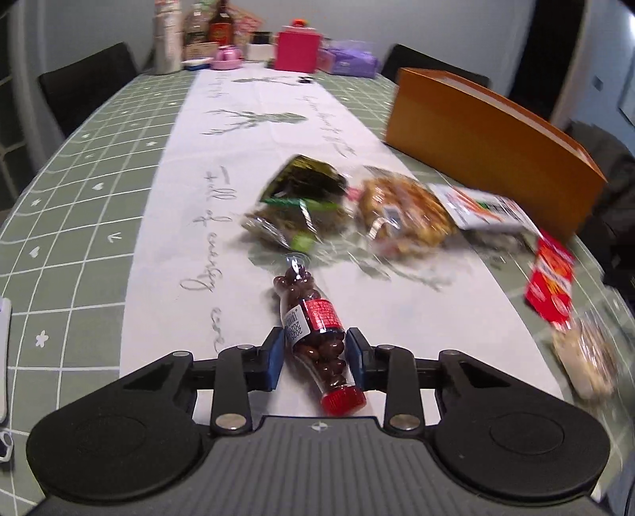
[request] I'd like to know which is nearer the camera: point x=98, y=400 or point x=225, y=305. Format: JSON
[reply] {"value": "point x=98, y=400"}
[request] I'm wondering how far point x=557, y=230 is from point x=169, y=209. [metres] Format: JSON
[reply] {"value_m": 0.430}
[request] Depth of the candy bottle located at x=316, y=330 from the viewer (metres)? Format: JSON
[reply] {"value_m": 0.139}
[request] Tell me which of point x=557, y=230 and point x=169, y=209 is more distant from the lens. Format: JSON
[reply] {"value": "point x=557, y=230"}
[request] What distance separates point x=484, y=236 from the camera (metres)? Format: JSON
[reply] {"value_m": 0.253}
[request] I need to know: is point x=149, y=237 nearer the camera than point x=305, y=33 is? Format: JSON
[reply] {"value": true}
